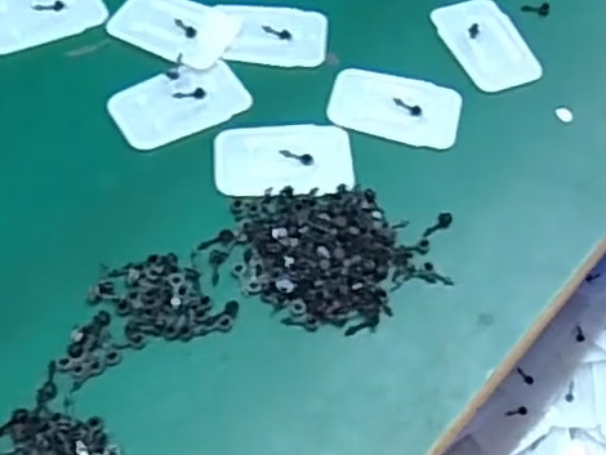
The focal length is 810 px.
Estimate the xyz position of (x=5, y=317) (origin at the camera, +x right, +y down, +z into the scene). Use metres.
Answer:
(-0.133, 0.040, 0.367)

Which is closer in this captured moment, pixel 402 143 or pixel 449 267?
pixel 449 267

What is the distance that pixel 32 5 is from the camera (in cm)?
46.9

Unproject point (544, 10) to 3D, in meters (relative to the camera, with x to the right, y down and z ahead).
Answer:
(0.150, -0.135, 0.498)

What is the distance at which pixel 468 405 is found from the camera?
1.173 feet

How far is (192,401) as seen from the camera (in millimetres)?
355

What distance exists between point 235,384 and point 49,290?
0.097m

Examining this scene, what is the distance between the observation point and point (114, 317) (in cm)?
37.0

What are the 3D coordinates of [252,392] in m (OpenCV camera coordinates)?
(-0.022, 0.073, 0.360)

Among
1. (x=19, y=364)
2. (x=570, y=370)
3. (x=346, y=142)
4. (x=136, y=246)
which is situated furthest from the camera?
(x=570, y=370)

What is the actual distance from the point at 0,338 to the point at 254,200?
13.4cm

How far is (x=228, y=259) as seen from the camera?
38.9 cm

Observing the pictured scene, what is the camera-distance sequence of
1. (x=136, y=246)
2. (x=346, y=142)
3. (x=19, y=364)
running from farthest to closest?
(x=346, y=142) > (x=136, y=246) > (x=19, y=364)

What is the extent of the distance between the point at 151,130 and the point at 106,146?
0.025 m

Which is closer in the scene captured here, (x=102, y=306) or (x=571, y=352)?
(x=102, y=306)

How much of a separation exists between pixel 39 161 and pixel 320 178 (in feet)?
0.472

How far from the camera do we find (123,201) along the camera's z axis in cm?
40.7

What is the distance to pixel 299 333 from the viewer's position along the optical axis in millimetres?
374

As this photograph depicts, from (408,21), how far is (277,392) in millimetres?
245

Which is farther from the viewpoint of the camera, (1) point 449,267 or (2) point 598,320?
(2) point 598,320

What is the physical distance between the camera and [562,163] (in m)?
0.438

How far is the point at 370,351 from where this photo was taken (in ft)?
1.216

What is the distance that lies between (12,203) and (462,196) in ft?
0.745
